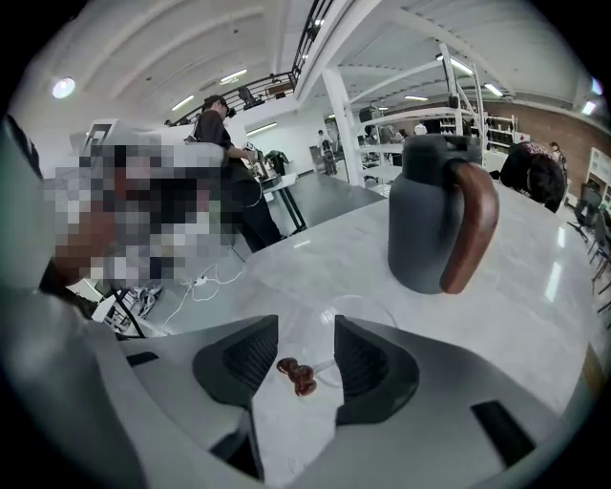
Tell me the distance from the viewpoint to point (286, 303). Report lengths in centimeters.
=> 26.7 cm
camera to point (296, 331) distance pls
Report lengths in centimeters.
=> 21.5 cm
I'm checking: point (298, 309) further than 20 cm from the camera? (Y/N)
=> Y
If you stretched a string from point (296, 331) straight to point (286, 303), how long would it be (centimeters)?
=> 6.4 cm
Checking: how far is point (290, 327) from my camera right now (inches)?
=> 8.8 in
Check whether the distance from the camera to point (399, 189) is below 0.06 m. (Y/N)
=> N
